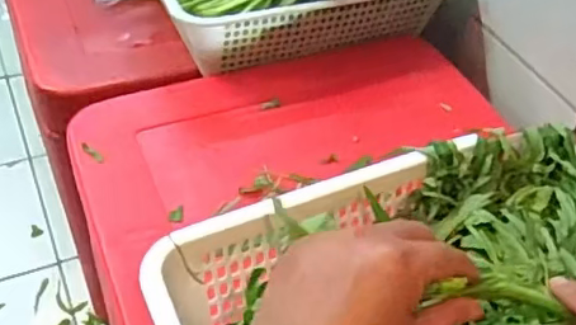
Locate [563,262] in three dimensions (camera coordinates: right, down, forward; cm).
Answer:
(21.4, 7.7, 55.4)

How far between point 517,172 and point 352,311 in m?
0.36

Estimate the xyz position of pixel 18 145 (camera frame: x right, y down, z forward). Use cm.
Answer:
(-62.7, -4.1, 170.0)

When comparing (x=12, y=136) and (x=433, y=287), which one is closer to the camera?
(x=433, y=287)

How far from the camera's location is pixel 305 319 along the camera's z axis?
351 mm

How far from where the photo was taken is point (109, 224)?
71.6 cm

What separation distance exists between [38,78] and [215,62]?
23.4 cm

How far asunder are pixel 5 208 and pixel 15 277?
21.3 centimetres

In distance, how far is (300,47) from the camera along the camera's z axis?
897 mm

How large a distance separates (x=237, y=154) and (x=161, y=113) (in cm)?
12.4

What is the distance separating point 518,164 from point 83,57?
59.2 cm

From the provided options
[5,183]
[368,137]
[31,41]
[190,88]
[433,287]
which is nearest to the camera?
[433,287]

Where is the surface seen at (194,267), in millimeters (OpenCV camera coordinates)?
(-73, 82, 571)

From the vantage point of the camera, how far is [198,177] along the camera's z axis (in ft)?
2.52

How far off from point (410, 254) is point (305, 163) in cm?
42.8

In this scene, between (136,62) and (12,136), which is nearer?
(136,62)

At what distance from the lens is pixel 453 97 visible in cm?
86.5

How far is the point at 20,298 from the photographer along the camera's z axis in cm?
138.0

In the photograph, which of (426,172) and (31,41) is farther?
(31,41)

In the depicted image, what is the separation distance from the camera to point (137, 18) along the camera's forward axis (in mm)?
1020

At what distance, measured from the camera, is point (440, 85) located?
87.4 centimetres

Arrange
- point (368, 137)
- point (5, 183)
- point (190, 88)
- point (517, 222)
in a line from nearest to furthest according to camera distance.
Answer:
point (517, 222) < point (368, 137) < point (190, 88) < point (5, 183)

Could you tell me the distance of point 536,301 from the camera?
400mm
